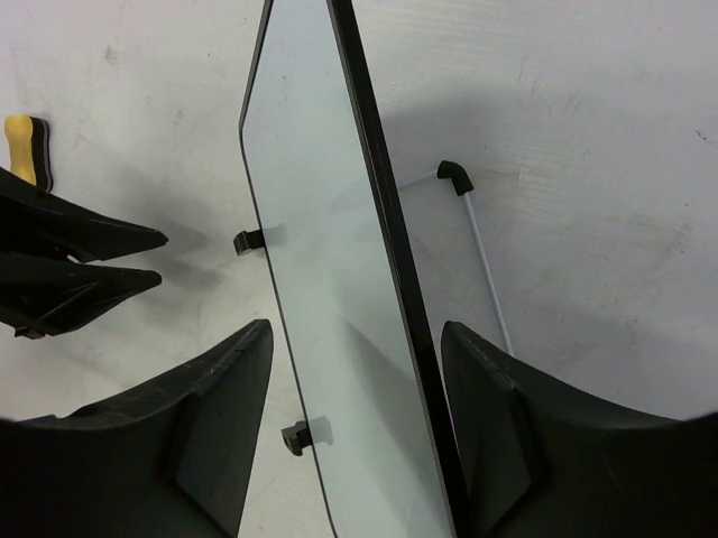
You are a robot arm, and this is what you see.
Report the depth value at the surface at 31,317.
287 millimetres
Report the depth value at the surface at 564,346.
265 millimetres
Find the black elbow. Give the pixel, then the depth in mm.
454,173, 279 millimetres
